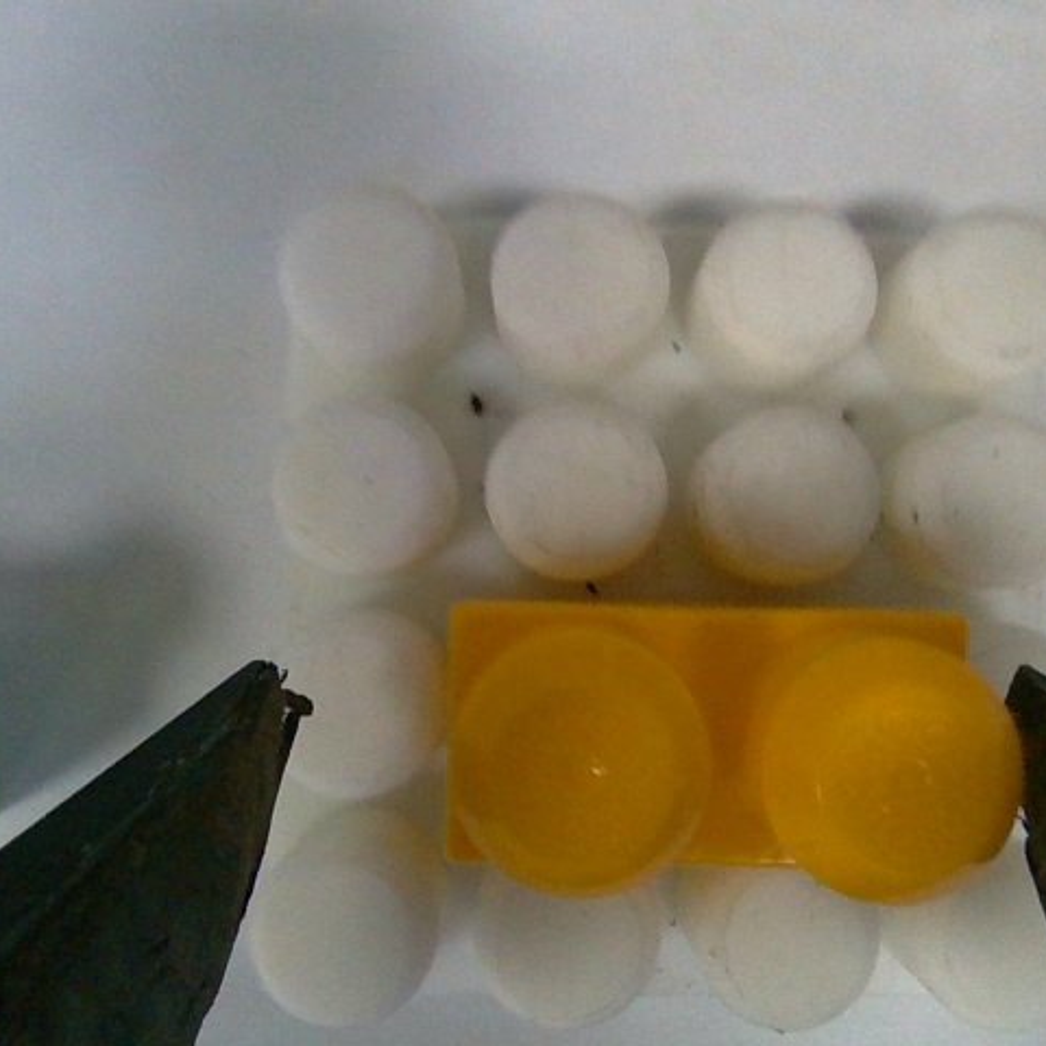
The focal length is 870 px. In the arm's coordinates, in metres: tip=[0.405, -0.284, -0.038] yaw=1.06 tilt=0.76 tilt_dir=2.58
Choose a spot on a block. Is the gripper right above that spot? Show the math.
Block: pixel (726, 752)
Going straight down, the gripper lands at: (638, 693)
Gap right in the image ~ 0.010 m
Gap up in the image ~ -0.007 m
Image right, in the arm's axes = (cos(yaw), sin(yaw)) = (cos(1.06), sin(1.06)) = (0.489, 0.872)
Image up, in the arm's axes = (-sin(yaw), cos(yaw)) = (-0.872, 0.489)
Move = gap right * image right + gap up * image up = 0.010 * (0.489, 0.872) + (-0.007) * (-0.872, 0.489) = (0.011, 0.005) m
New position = tip + move = (0.405, -0.284) + (0.011, 0.005) = (0.416, -0.279) m
Distance to move = sqrt(0.011**2 + 0.005**2) = 0.012 m
Lined up (within 0.02 m)? 0.012 < 0.02, so yes
